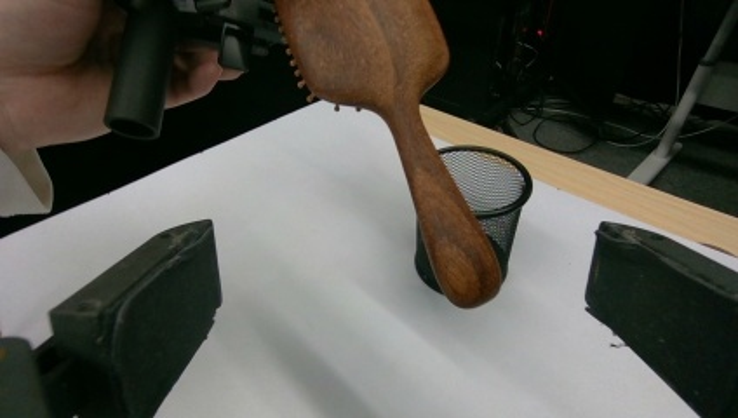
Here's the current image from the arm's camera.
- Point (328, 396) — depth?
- 0.267 meters.
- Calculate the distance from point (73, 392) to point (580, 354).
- 0.308 meters.
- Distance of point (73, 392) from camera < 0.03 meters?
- Nope.
